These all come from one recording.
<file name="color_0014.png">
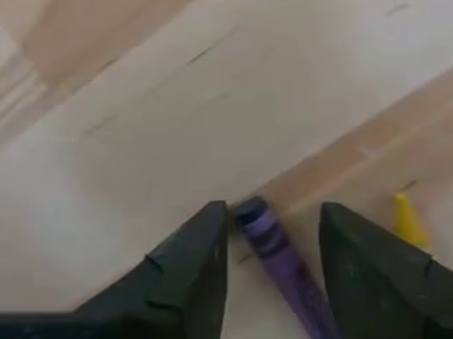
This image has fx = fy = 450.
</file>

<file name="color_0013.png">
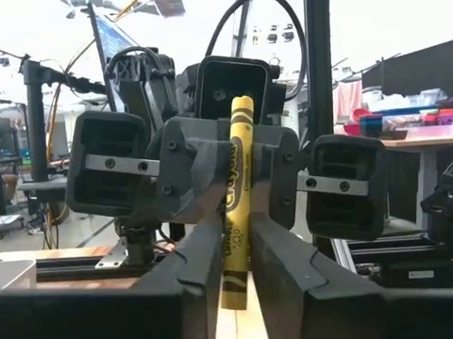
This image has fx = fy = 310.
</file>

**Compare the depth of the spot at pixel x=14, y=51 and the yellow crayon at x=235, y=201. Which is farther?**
the spot at pixel x=14, y=51

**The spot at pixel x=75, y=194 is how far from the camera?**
about 174 mm

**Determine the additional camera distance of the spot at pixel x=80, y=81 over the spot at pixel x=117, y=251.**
about 429 mm

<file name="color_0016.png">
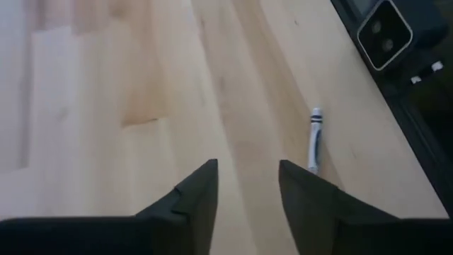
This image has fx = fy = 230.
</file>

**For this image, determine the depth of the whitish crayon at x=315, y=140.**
about 180 mm

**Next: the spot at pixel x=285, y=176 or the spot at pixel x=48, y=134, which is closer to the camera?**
the spot at pixel x=285, y=176

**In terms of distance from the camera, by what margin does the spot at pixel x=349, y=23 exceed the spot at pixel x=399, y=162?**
about 44 mm

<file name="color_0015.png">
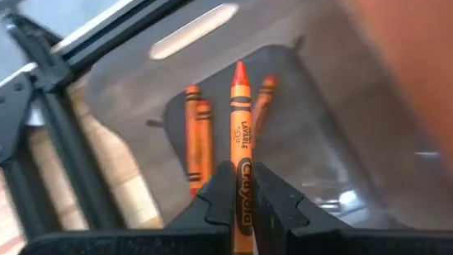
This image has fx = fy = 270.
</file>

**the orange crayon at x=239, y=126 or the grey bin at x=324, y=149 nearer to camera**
the orange crayon

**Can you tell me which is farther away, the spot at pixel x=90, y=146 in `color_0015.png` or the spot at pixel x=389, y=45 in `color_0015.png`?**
the spot at pixel x=90, y=146 in `color_0015.png`

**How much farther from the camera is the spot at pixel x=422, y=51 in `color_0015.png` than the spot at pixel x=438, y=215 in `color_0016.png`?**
25 mm

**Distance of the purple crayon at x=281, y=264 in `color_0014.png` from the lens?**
about 108 mm

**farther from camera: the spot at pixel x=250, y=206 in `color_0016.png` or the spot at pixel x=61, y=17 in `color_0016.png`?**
the spot at pixel x=61, y=17 in `color_0016.png`

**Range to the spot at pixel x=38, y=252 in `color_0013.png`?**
about 704 mm

